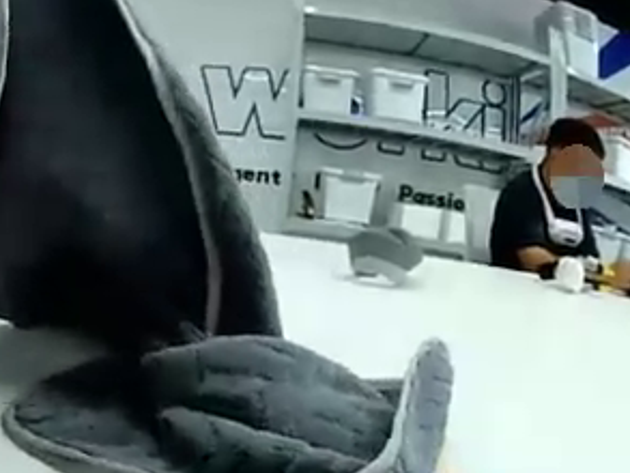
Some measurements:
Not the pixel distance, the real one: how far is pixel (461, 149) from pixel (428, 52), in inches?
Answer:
25.4
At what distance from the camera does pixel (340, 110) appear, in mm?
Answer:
2275
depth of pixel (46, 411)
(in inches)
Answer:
7.7
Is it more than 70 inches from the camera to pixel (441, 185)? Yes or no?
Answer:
Yes.
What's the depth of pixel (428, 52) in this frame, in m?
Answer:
2.580
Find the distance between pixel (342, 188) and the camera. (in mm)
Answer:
2402
